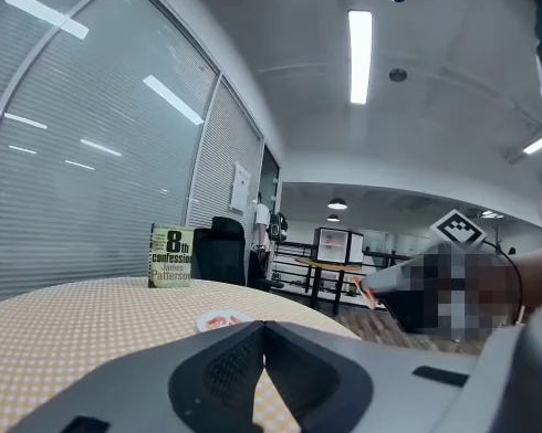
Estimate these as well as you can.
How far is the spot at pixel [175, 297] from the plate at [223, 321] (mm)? 232 mm
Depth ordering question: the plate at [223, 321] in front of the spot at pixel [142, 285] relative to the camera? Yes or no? Yes
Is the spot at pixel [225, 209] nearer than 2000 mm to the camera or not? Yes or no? Yes
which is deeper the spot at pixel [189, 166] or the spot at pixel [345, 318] The spot at pixel [345, 318]
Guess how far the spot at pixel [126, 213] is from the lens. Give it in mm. 660 mm
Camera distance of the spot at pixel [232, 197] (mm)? 1604 mm
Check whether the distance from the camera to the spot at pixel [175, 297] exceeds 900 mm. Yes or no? No
